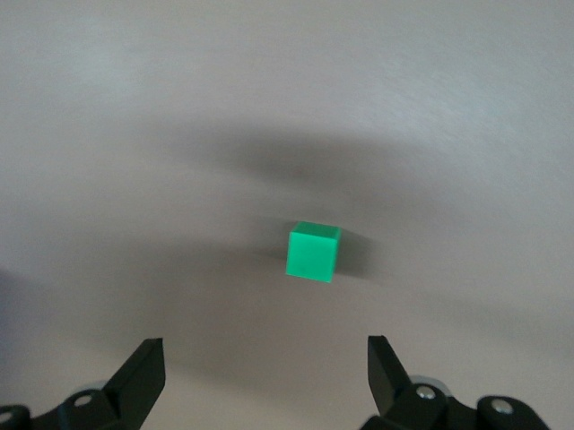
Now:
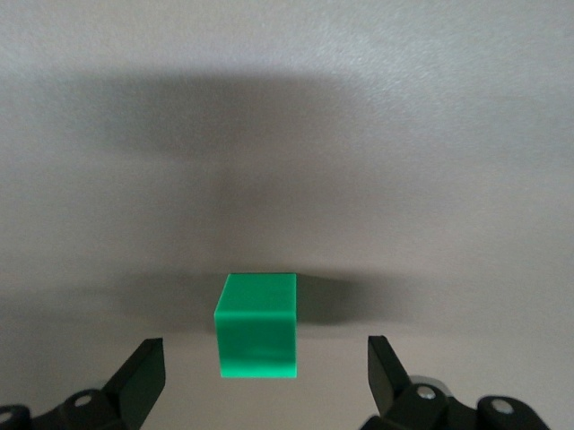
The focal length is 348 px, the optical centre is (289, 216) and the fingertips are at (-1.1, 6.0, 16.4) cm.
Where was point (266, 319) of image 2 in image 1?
[318, 241]
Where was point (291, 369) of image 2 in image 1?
[327, 276]
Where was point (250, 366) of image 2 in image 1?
[303, 269]
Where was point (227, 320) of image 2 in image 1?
[297, 236]
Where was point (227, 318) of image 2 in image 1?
[297, 236]
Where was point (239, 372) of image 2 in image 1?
[296, 272]
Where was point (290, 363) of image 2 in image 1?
[327, 272]
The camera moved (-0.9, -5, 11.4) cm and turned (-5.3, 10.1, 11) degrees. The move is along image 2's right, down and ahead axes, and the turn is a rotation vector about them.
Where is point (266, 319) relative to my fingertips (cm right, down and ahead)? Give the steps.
In image 1: (318, 241)
Lens distortion: small
With the camera's turn undone = (318, 241) rotated by (5.3, -10.1, -11) degrees = (258, 209)
Disparity in y = 209 - 319 = -110 px
Pixels from centre = 209 - 216 = -7 px
Depth = (focal length * move down - pixels from centre * move ahead) / disparity = (348 * (-5) - (-7) * 11.4) / (-110) = (-1740 - (-79.8)) / (-110) = -1660.2 / (-110) = 15.1 cm
Right of the camera = (x - centre x) * depth / focal length = (266 - 289) * 15.1 / 348 = -1.0 cm
Down from the camera = (y - centre y) * depth / focal length = (319 - 216) * 15.1 / 348 = 4.5 cm
Offset = (right, down, depth) - fingertips = (-1.0, 4.5, 15.1) - (-1.1, 6.0, 16.4) = (0.1, -1.5, -1.3) cm
Between the fingers? maybe
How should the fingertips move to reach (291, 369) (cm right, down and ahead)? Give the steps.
In image 1: (327, 276)
Lens distortion: small
With the camera's turn undone = (327, 276) rotated by (5.3, -10.1, -11) degrees = (273, 241)
Disparity in y = 241 - 369 = -128 px
Pixels from centre = 241 - 216 = 25 px
Depth = (focal length * move down - pixels from centre * move ahead) / disparity = (348 * (-5) - 25 * 11.4) / (-128) = (-1740 - 285) / (-128) = -2025 / (-128) = 15.8 cm
Right of the camera = (x - centre x) * depth / focal length = (291 - 289) * 15.8 / 348 = 0.1 cm
Down from the camera = (y - centre y) * depth / focal length = (369 - 216) * 15.8 / 348 = 6.9 cm
Offset = (right, down, depth) - fingertips = (0.1, 6.9, 15.8) - (-1.1, 6.0, 16.4) = (1.2, 0.9, -0.6) cm
Between the fingers? yes
